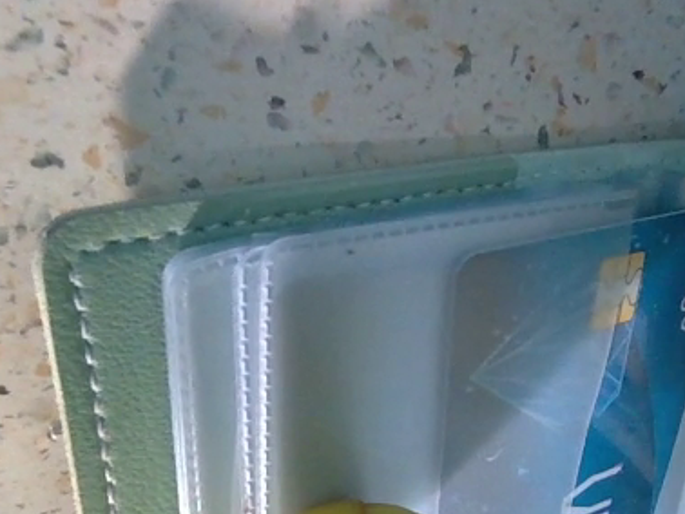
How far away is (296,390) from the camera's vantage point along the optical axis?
0.085 m

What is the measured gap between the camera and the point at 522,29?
0.088 m

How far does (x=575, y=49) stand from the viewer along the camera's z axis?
0.303ft

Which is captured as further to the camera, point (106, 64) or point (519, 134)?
point (519, 134)

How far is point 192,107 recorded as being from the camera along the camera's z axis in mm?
74

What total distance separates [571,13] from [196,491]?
0.252 feet

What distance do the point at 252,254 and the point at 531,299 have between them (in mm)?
41

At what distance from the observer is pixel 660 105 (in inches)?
4.02

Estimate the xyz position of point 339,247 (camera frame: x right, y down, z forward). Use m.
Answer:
(0.000, -0.001, 0.082)

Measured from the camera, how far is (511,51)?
8.8cm

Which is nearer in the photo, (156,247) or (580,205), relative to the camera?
(156,247)

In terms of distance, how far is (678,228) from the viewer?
0.106m

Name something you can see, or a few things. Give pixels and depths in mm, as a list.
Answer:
- blue credit card (598, 377): 108 mm

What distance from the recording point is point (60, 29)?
67 mm

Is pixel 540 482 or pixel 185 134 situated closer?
pixel 185 134

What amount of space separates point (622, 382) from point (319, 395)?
2.10 inches

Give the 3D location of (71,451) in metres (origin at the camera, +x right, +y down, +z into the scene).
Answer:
(-0.031, 0.022, 0.081)
